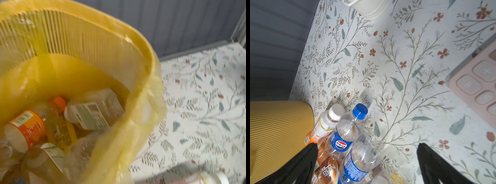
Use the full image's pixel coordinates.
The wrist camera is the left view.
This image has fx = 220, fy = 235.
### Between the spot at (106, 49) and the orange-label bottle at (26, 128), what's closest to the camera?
The spot at (106, 49).

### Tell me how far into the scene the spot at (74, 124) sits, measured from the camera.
Approximately 43.7 centimeters.

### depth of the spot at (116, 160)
Approximately 19.4 centimeters.

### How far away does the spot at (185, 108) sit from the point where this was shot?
Approximately 58.3 centimeters.

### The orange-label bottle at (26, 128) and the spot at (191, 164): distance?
Approximately 34.9 centimeters.

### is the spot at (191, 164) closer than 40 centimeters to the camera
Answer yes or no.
No.

